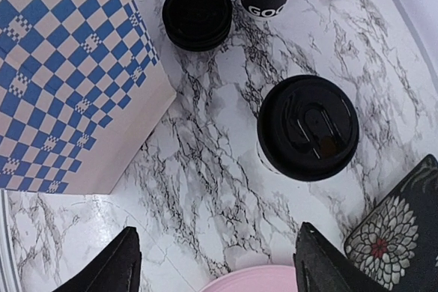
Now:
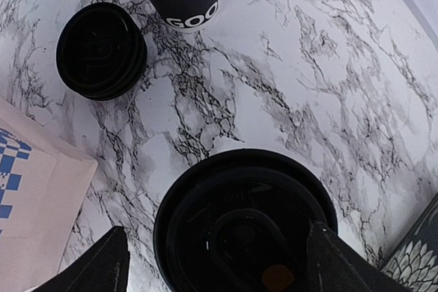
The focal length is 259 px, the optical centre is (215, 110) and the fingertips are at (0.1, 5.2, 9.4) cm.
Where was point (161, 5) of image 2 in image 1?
out of view
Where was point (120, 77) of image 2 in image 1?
[211, 37]
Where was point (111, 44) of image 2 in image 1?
[208, 13]
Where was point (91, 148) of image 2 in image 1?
[173, 85]
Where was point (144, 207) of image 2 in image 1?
[210, 134]
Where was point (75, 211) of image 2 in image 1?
[149, 131]
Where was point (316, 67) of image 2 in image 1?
[343, 63]
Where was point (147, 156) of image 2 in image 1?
[219, 97]
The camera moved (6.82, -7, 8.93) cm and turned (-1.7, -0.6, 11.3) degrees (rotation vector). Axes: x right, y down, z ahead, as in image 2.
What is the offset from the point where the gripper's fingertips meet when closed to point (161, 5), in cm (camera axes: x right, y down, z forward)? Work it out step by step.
Same point in image 1: out of view, so can't triangulate
Depth by eye ≈ 21.9 cm
Right of the camera ≈ -4.9 cm
Down from the camera ≈ -9.6 cm
Offset = (right, down, depth) - fingertips = (-4.9, -9.6, 21.9) - (0.1, 5.2, 9.4) = (-5.0, -14.8, 12.5) cm
Between the fingers? no
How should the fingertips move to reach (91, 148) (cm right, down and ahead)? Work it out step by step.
Same point in image 1: (173, 85)
Lens distortion: too large to triangulate
Depth by eye ≈ 24.1 cm
Right of the camera ≈ -12.6 cm
Down from the camera ≈ 3.9 cm
Offset = (right, down, depth) - fingertips = (-12.6, 3.9, 24.1) - (0.1, 5.2, 9.4) = (-12.7, -1.3, 14.7) cm
Between the fingers? no
